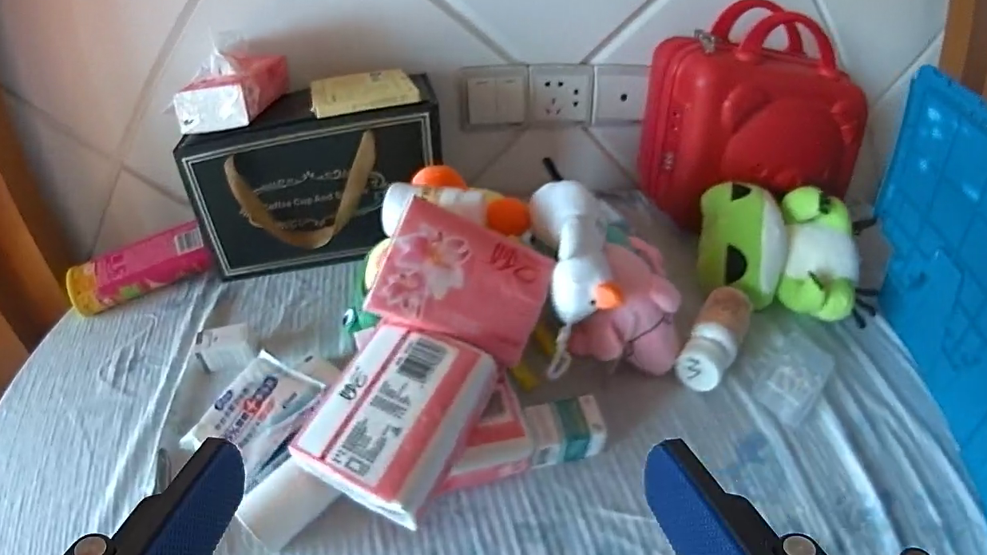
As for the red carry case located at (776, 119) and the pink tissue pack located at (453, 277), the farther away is the red carry case.
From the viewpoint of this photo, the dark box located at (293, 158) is 46.5 cm away.
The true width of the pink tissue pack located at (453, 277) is 8.1 cm.
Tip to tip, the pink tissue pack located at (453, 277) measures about 11.4 cm.
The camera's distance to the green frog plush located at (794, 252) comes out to 42.8 cm.
